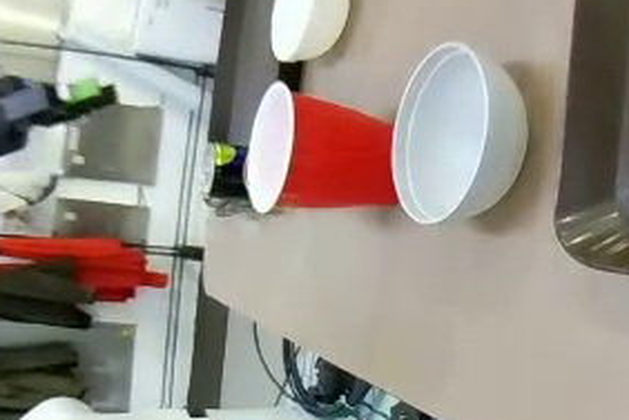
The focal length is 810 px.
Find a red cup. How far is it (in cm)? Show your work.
Pixel: (335, 153)
Opposite edges: (316, 99), (322, 206)
Size in pixels = sqrt((322 - 316)^2 + (206 - 99)^2) = 107 px
Real size ≈ 7.9 cm
Depth = focal length * real size / size in pixels = 810 * 7.9 / 107 = 59.8 cm
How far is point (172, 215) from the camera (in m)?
4.30
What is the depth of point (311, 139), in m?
0.56
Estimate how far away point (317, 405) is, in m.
1.01
